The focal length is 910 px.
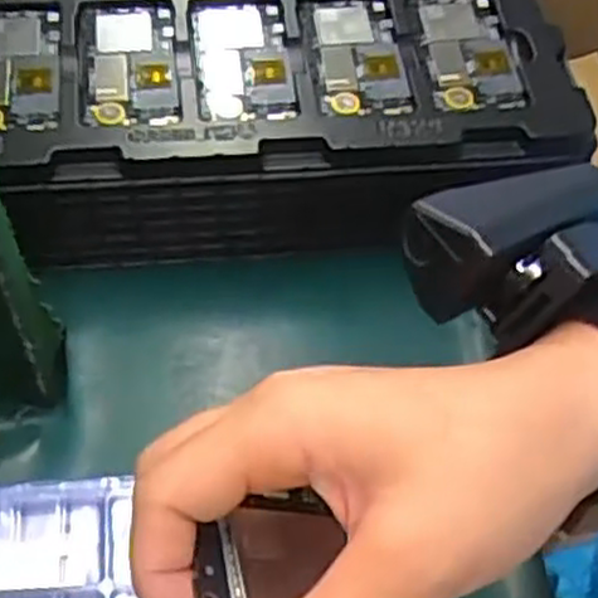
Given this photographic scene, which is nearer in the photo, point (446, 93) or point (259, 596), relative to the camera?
point (259, 596)

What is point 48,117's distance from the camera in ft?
2.04

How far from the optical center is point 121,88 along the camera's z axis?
2.114ft

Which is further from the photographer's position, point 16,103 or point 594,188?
point 16,103

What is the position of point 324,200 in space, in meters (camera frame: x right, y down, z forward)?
(0.018, -0.071, 0.660)

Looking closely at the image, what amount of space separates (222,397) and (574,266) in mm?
435

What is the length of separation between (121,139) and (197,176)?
5.7 cm

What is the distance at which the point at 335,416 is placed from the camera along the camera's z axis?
21.4 centimetres

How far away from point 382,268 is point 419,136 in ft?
0.41

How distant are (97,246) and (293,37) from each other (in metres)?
0.22

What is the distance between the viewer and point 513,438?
21.2 cm

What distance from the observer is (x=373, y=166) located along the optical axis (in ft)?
2.09

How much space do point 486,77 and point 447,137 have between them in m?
0.07

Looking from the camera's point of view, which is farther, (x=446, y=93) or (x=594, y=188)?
(x=446, y=93)

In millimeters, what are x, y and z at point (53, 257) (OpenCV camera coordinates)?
(-185, -31, 678)

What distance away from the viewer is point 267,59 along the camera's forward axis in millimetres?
670

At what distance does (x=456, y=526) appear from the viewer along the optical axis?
0.20m

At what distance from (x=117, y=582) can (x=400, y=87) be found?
40.4 cm

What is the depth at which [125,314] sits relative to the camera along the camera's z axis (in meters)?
0.67

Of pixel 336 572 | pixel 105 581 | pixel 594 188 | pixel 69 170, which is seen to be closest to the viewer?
pixel 336 572

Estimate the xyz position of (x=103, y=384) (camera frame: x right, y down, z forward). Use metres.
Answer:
(-0.138, 0.061, 0.638)

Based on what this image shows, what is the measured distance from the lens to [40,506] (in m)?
0.44

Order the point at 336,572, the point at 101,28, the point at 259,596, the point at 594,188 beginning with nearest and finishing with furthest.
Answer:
the point at 336,572 < the point at 259,596 < the point at 594,188 < the point at 101,28
